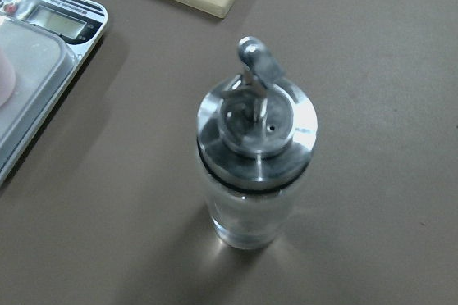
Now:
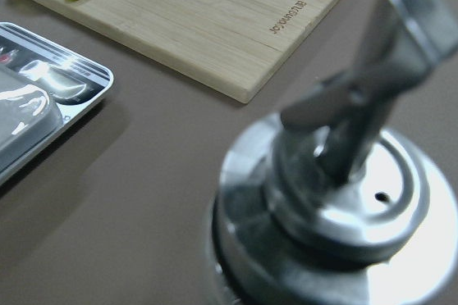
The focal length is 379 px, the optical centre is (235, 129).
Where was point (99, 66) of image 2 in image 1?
[92, 3]
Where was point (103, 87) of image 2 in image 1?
[100, 23]
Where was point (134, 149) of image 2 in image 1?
[138, 73]
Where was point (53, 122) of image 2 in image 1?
[70, 62]
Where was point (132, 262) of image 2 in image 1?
[155, 158]
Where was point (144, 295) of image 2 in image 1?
[168, 178]
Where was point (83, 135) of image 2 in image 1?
[95, 66]
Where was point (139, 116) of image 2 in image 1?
[136, 42]
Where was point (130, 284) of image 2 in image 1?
[158, 172]
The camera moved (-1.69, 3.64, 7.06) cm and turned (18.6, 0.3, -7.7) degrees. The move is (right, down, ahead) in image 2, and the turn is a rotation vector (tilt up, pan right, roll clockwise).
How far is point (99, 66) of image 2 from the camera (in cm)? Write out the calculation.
Match in image 1: (92, 3)
Lens distortion: small
Without the rotation = (92, 3) rotated by (-18.6, -0.3, 7.7) degrees = (107, 113)
Shift in y = 113 − 66 = 47 px
Pixels from centre = 113 − 129 = -16 px
Depth = (focal length × move down − pixels from centre × move ahead) / shift = (379 × 3.64 − (-16) × 7.06) / 47 = (1379.56 − (-112.96)) / 47 = 1492.52 / 47 = 31.8 cm
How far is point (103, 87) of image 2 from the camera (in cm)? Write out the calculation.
Match in image 1: (100, 23)
Lens distortion: small
Without the rotation = (100, 23) rotated by (-18.6, -0.3, 7.7) degrees = (110, 132)
Shift in y = 132 − 87 = 45 px
Pixels from centre = 132 − 129 = 3 px
Depth = (focal length × move down − pixels from centre × move ahead) / shift = (379 × 3.64 − 3 × 7.06) / 45 = (1379.56 − 21.18) / 45 = 1358.38 / 45 = 30.2 cm
